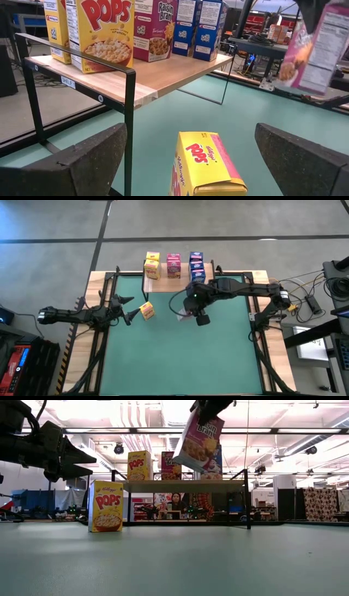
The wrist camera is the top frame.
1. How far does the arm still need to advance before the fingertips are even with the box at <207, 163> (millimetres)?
Approximately 21 mm.
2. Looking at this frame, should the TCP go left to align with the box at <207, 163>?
No.
